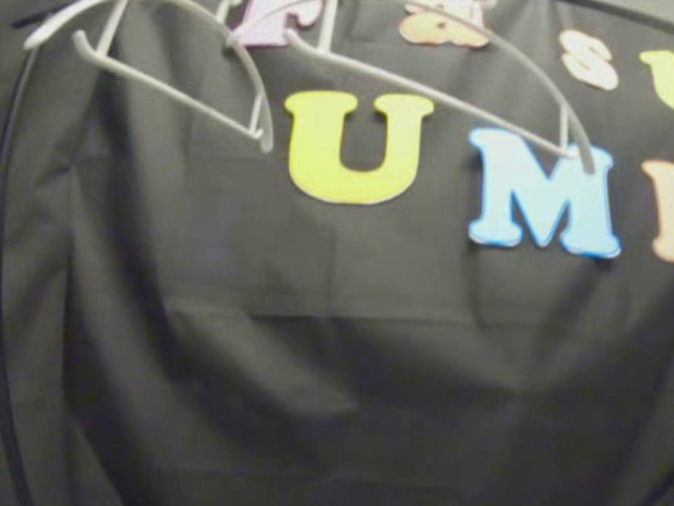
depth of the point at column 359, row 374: 909 mm
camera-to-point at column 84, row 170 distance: 1079 mm
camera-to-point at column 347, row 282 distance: 951 mm
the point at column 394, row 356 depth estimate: 899 mm
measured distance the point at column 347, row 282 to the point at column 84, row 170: 730 mm
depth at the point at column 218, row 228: 1007 mm
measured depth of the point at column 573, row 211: 955 mm
